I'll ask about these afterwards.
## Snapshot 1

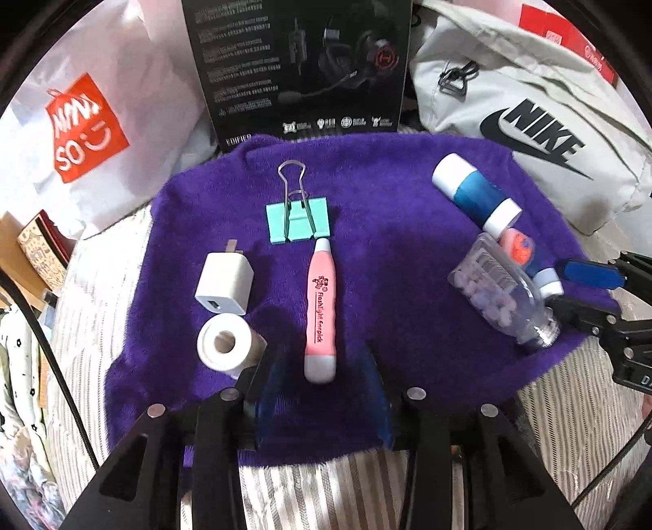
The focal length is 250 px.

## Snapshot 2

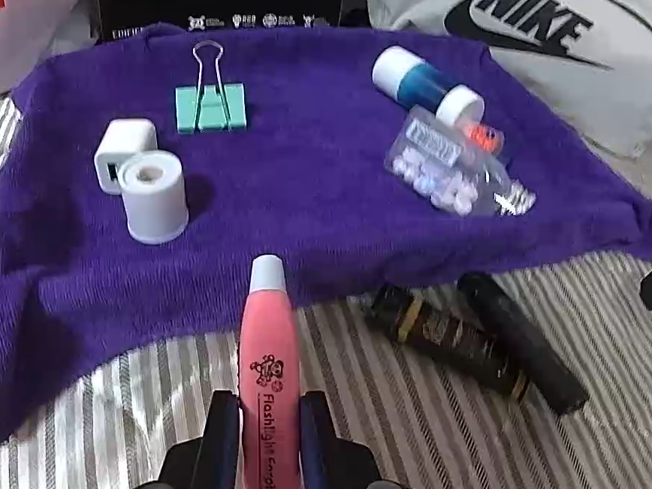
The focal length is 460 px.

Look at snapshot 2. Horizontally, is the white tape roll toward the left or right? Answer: Left
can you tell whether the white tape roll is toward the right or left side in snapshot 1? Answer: Left
